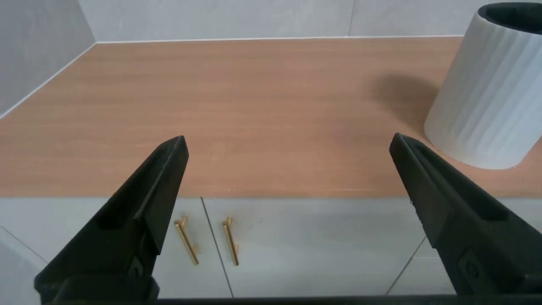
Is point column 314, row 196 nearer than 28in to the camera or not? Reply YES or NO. YES
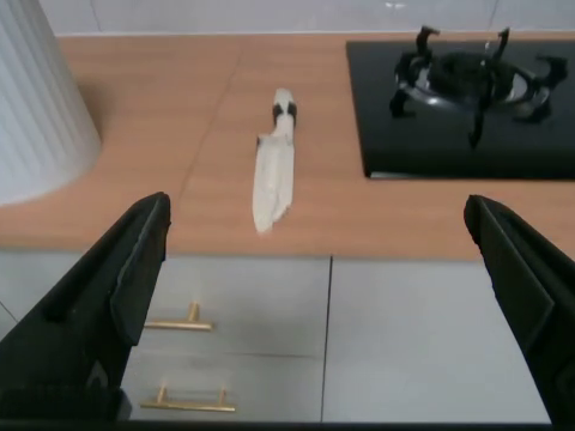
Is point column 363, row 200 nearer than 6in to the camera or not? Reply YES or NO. NO
